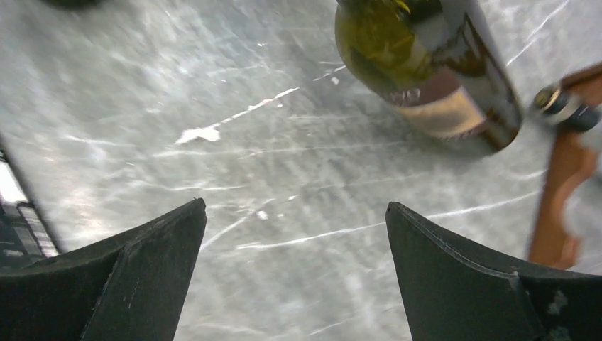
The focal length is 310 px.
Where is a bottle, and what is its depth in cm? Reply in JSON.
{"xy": [417, 47], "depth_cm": 15.9}
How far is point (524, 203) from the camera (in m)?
0.336
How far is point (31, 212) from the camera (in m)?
0.214
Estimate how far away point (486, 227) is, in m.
0.318
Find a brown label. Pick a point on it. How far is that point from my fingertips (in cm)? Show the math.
Where the fingertips would meet: at (294, 208), depth ≈ 14.9 cm
Brown label: at (437, 106), depth ≈ 19.0 cm
Forward = object depth − fingertip depth = 19.0 − 14.9 = 4.1 cm
Right of the fingertips ≈ 8.7 cm
Down from the fingertips ≈ -5.8 cm
Distance = √(forward² + right² + down²) = √(4.1² + 8.7² + (-5.8)²) = 11.2 cm
